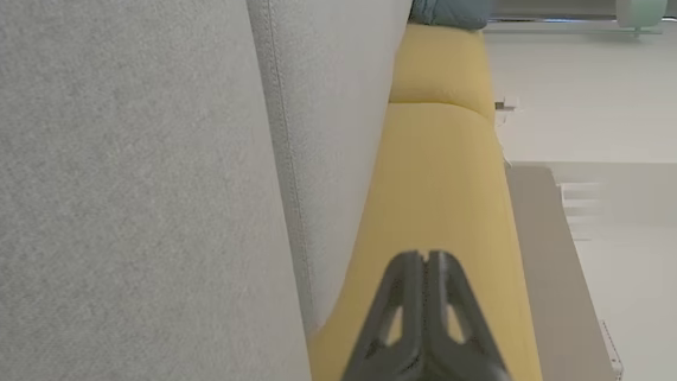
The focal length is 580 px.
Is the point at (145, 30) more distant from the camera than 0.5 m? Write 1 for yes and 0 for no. 0
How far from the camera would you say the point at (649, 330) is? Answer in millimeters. 1612 mm
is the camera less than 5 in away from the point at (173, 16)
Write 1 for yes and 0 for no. 0
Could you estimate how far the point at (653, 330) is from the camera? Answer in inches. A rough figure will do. 63 in
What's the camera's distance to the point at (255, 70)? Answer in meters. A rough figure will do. 0.43 m
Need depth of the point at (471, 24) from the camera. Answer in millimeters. 2378 mm
